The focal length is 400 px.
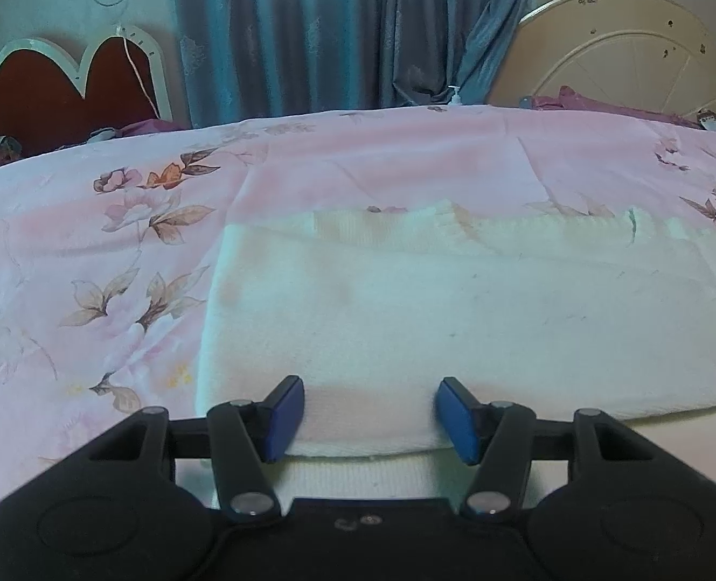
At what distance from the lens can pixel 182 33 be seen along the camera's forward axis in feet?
3.731

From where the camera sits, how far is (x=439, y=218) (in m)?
0.257

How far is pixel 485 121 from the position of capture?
1.283 feet

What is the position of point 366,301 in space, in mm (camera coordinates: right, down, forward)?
(4, 6, 199)

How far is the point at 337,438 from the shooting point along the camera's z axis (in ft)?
0.474

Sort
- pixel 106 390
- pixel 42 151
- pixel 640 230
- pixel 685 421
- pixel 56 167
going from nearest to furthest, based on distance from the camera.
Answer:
pixel 685 421, pixel 106 390, pixel 640 230, pixel 56 167, pixel 42 151

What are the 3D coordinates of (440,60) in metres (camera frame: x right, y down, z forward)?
(0.302, -0.867, 1.310)

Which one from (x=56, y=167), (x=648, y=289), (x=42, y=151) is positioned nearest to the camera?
(x=648, y=289)

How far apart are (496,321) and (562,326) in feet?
0.115

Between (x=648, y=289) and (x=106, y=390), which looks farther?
(x=648, y=289)

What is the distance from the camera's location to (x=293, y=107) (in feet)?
4.535

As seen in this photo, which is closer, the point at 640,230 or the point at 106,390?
the point at 106,390

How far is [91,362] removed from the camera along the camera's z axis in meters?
0.178

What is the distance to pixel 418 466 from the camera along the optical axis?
13.6 cm

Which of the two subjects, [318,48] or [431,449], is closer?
[431,449]

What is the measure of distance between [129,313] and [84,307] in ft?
0.134

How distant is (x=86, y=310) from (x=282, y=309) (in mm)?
133

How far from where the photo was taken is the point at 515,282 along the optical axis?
20.4 cm

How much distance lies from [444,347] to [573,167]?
0.851ft

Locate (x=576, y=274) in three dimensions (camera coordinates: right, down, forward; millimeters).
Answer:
(126, -9, 207)

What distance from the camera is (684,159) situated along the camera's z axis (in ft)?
1.197

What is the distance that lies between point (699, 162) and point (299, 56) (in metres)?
1.302

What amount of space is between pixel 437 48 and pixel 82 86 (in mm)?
1428
